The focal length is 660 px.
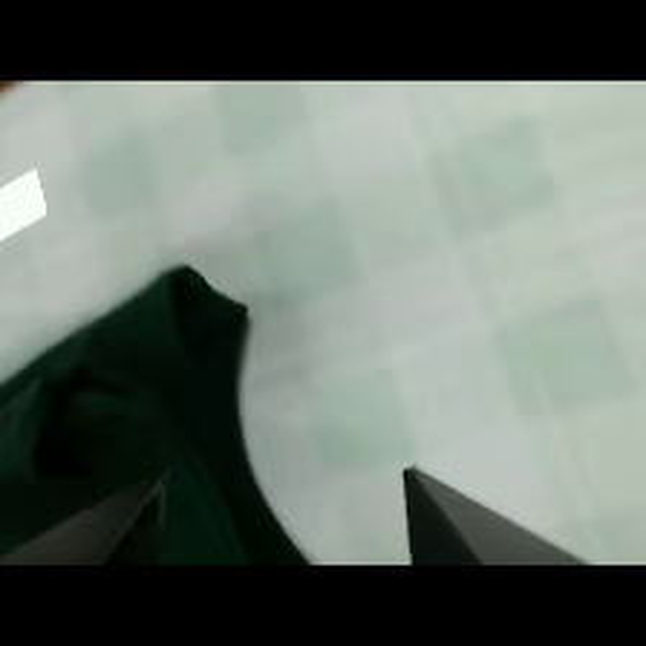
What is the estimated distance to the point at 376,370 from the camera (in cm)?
28.0

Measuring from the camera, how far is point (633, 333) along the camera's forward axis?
0.243 m

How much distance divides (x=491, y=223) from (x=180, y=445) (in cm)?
16.6

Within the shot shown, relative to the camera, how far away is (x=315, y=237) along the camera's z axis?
0.298 meters

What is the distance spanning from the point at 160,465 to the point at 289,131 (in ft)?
0.547

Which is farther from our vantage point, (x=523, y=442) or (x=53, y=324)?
(x=53, y=324)

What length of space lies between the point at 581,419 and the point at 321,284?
0.119m

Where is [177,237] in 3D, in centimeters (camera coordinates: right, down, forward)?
(-5.1, -6.0, 32.6)

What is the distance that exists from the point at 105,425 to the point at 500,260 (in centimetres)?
19.3

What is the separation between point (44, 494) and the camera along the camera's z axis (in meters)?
0.323

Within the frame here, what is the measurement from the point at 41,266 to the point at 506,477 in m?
0.258

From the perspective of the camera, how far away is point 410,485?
187 millimetres

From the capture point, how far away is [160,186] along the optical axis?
1.091ft

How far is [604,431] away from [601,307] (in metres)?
0.046

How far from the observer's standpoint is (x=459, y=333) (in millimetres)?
268

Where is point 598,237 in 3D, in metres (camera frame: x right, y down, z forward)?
(0.120, -0.046, 0.250)

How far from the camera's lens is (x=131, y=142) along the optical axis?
342 mm

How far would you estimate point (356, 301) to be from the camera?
28.7 cm

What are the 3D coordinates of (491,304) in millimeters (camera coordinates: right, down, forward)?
(84, -22, 263)
